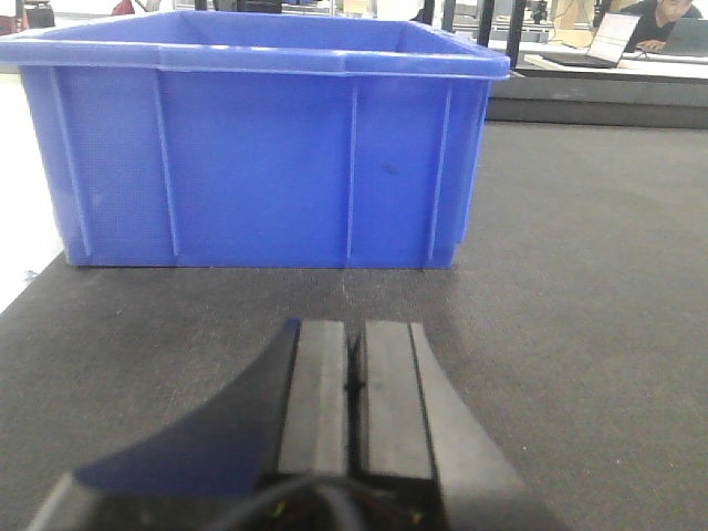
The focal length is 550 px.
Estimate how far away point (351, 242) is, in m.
0.437
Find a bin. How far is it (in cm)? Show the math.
Location: (266, 155)
Opposite edges: (37, 137), (481, 139)
Size in the image = √((481 − 37)² + (139 − 137)²) = 444 px
True size ≈ 31.5 cm
Distance from the camera = focal length × true size / size in the image = 550 × 31.5 / 444 = 39.0 cm
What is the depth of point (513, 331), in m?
0.377
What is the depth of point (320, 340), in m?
0.103
